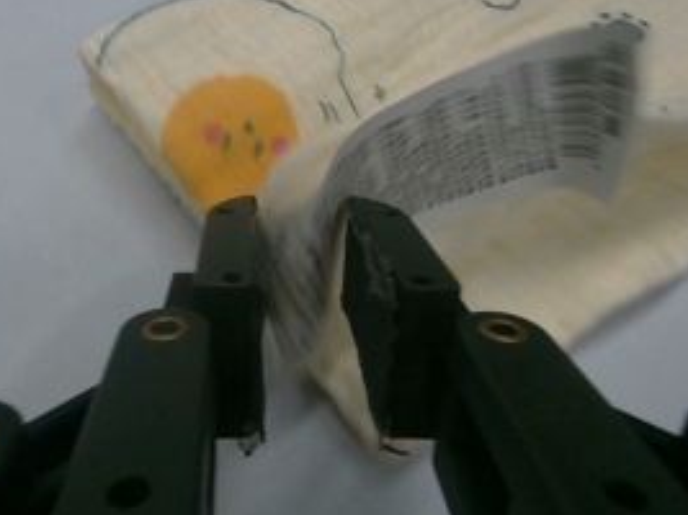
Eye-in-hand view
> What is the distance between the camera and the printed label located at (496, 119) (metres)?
0.128 metres
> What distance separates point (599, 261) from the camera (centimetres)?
14.3 centimetres
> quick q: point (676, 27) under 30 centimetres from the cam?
Yes
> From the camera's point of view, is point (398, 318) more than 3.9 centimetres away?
Yes
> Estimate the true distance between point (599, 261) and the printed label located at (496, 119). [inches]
1.7 inches
